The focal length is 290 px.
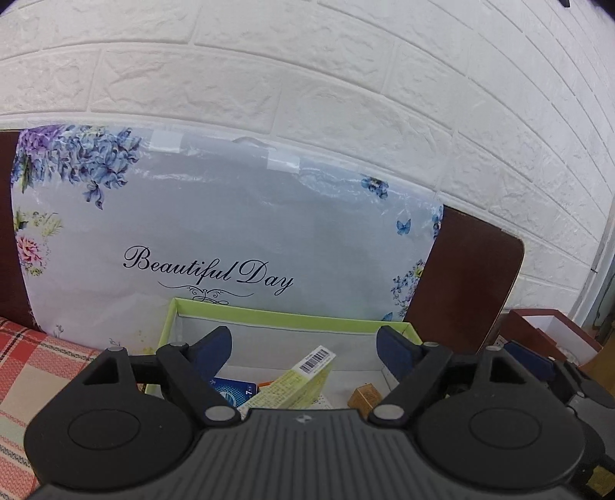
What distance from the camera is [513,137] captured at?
293 millimetres

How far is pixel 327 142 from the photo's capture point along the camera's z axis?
261mm

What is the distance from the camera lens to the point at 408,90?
0.249 meters

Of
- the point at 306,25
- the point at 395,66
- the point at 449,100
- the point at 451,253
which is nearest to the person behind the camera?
the point at 306,25

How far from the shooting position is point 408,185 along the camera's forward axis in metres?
0.295

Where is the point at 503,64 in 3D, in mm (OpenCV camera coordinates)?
(270, -265, 244)

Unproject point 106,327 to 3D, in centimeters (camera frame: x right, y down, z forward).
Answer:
(-23.0, 7.8, 27.0)

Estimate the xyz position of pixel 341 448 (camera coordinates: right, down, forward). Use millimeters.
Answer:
(8, 38, 49)

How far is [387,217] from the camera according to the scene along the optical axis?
28.0cm

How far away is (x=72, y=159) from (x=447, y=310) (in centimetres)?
47.9

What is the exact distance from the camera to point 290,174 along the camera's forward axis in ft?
0.801

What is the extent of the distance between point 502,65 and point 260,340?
0.475m

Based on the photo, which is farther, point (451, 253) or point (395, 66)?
point (451, 253)

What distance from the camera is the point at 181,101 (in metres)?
0.216

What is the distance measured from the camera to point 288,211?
0.257 meters

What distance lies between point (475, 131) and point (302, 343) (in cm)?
33.4

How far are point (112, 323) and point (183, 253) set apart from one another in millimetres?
133

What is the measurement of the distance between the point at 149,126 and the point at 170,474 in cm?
26.9

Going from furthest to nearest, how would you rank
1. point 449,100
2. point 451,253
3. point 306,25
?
point 451,253, point 449,100, point 306,25

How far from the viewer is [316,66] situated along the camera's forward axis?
0.226 meters

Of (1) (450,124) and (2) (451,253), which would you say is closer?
(1) (450,124)

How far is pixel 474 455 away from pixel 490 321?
0.456 meters

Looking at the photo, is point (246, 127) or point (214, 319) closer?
point (246, 127)
